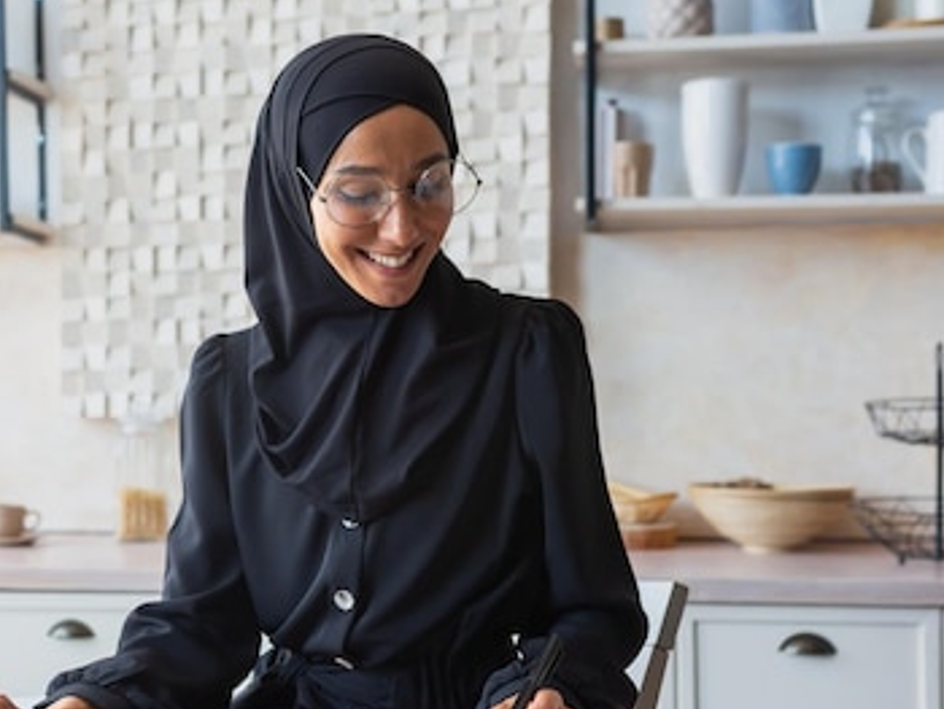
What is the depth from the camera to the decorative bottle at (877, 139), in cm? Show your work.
Edges: (878, 86), (877, 193)
Actual size across the line of sight ~ 19.9 cm
Apparent size = sqrt((878 - 877)**2 + (193 - 86)**2) = 107 px
Focal length ~ 1650 px
Depth = focal length * actual size / apparent size = 1650 * 19.9 / 107 = 306.9 cm
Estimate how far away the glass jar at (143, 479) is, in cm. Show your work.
Edges: (142, 417), (142, 541)
Actual size across the line of sight ~ 26.0 cm
Apparent size = 541 - 417 = 124 px
Depth = focal length * actual size / apparent size = 1650 * 26.0 / 124 = 346.0 cm
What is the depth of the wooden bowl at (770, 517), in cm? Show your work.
Edges: (692, 506), (850, 515)
Actual size across the line of sight ~ 28.2 cm
Apparent size = sqrt((850 - 692)**2 + (515 - 506)**2) = 158 px
Depth = focal length * actual size / apparent size = 1650 * 28.2 / 158 = 294.5 cm
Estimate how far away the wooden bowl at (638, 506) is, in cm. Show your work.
Edges: (608, 488), (675, 501)
Actual size across the line of sight ~ 12.8 cm
Apparent size = sqrt((675 - 608)**2 + (501 - 488)**2) = 68 px
Depth = focal length * actual size / apparent size = 1650 * 12.8 / 68 = 310.6 cm
